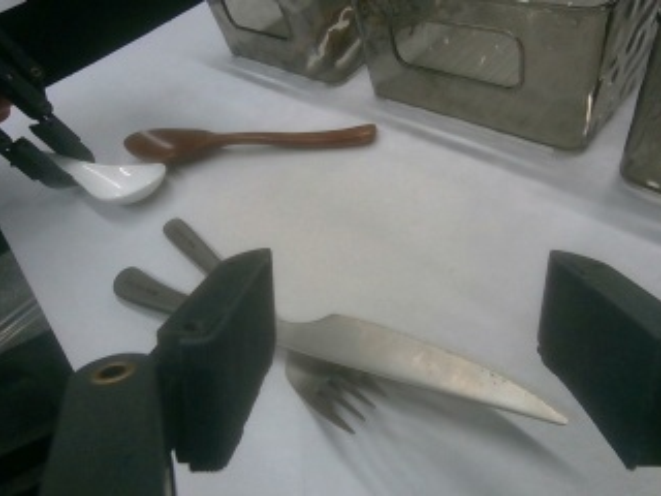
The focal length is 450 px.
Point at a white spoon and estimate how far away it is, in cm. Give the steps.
Location: (120, 184)
Edge pixels: (103, 200), (106, 165)
Apparent span = √((106 - 103)² + (200 - 165)²) = 35 px
Physical span ≈ 2.4 cm
Depth = focal length · physical span / apparent span = 450 · 2.4 / 35 = 30.9 cm
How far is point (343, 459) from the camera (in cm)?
16.6
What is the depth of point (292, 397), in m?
0.186
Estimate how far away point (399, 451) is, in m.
0.164
